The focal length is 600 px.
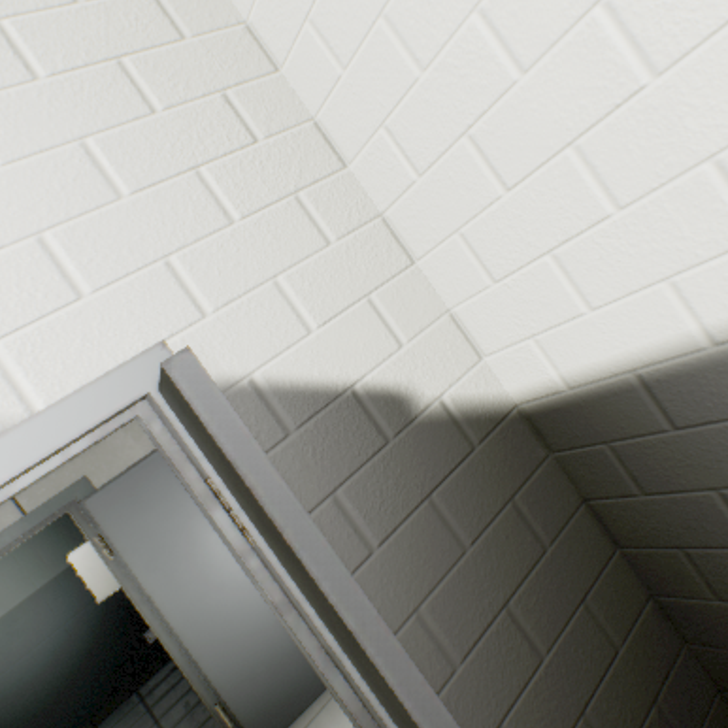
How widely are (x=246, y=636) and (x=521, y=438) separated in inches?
127

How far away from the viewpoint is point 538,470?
171 centimetres

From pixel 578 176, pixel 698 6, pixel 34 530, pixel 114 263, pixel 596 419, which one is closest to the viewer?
pixel 698 6

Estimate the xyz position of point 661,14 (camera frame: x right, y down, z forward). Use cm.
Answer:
(49, -58, 95)

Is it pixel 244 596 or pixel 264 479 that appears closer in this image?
pixel 264 479

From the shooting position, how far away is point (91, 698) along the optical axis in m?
7.03

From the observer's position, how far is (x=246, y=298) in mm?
1444

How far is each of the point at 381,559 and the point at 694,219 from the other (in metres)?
0.98

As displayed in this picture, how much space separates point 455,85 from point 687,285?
2.12ft

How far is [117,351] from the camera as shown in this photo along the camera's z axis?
128cm

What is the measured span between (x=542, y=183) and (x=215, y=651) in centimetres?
390

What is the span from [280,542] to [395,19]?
1129 millimetres

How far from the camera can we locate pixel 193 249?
142 cm

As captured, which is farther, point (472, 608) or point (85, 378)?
point (472, 608)

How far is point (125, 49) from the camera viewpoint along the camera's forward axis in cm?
147

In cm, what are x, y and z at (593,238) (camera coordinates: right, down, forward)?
(49, -27, 127)

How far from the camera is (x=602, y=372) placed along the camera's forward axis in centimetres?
145

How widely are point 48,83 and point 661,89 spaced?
4.28 ft

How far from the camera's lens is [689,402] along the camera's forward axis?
1331 mm

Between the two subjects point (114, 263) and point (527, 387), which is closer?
point (114, 263)

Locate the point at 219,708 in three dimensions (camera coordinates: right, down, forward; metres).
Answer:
(-0.95, 2.25, 4.15)

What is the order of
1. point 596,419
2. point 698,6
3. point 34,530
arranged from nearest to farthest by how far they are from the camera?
point 698,6
point 596,419
point 34,530

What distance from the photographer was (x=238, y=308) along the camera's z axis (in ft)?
4.69
